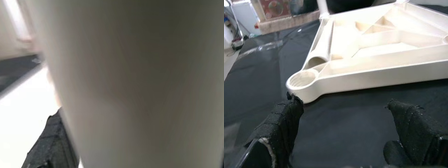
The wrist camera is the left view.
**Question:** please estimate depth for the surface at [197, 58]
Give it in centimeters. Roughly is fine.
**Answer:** 4

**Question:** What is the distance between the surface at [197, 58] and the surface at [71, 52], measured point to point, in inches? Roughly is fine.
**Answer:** 1

